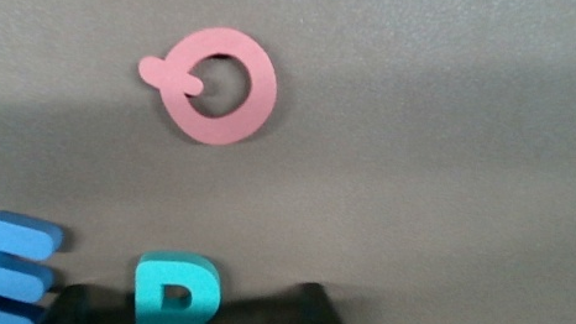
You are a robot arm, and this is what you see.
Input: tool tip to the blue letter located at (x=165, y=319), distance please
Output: Estimated at 0.023 m.
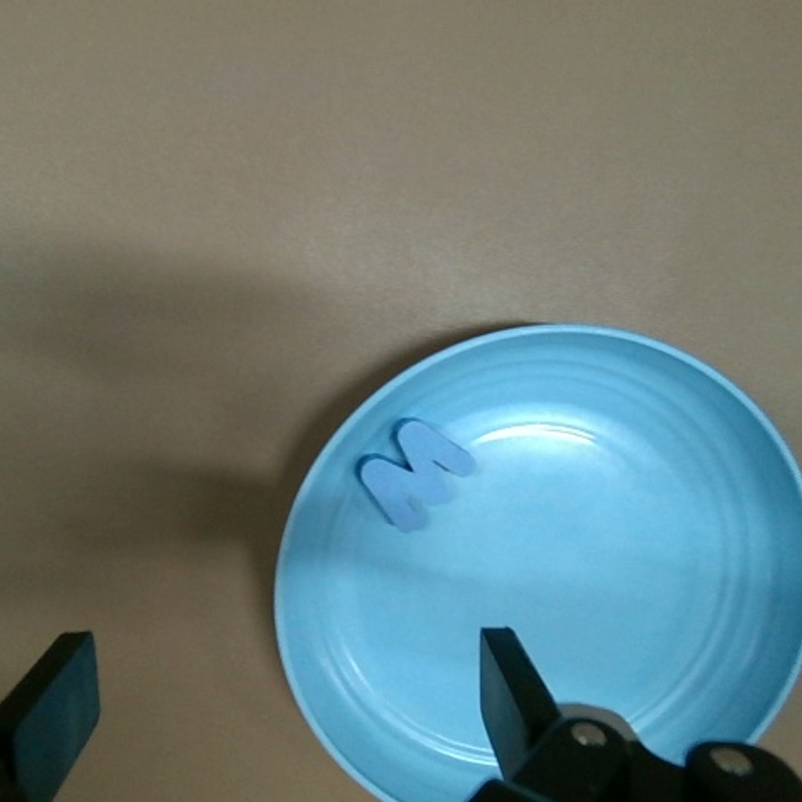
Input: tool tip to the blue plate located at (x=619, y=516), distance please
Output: Estimated at 0.151 m.
